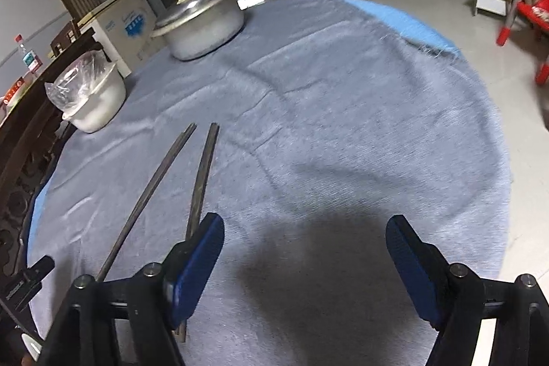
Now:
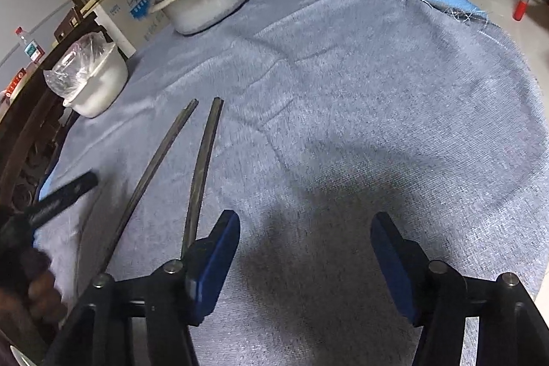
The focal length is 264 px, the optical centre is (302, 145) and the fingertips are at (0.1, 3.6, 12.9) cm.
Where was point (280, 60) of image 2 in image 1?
[270, 92]
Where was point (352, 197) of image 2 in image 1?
[329, 210]
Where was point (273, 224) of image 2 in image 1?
[263, 232]
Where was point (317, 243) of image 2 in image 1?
[301, 250]
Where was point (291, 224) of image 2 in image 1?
[278, 233]
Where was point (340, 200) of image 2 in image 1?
[319, 212]
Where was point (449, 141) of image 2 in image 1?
[412, 165]
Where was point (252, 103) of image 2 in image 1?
[246, 130]
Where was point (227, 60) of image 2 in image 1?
[222, 88]
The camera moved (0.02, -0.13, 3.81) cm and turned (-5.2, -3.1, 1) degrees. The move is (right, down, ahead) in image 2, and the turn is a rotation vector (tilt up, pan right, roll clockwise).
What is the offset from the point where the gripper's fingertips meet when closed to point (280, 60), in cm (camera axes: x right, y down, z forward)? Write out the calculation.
In image 1: (270, 92)
Lens distortion: small
Without the rotation = (270, 92) rotated by (5.2, 3.1, -1) degrees = (283, 67)
Parallax in y = 67 - 60 = 7 px, too small to triangulate
Depth ≈ 28.0 cm
Right of the camera ≈ -2.5 cm
Down from the camera ≈ -9.4 cm
From the fingertips = (right, down, depth) - fingertips = (-2.5, -9.4, 28.0) - (0.1, 3.6, 12.9) = (-2.6, -13.0, 15.1) cm
Would closing now pinch that exact spot? no
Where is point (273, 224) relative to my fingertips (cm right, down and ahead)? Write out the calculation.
In image 1: (263, 232)
Lens distortion: too large to triangulate
Depth ≈ 17.5 cm
Right of the camera ≈ -2.0 cm
Down from the camera ≈ 5.4 cm
From the fingertips = (right, down, depth) - fingertips = (-2.0, 5.4, 17.5) - (0.1, 3.6, 12.9) = (-2.1, 1.8, 4.6) cm
Would closing now pinch that exact spot? no
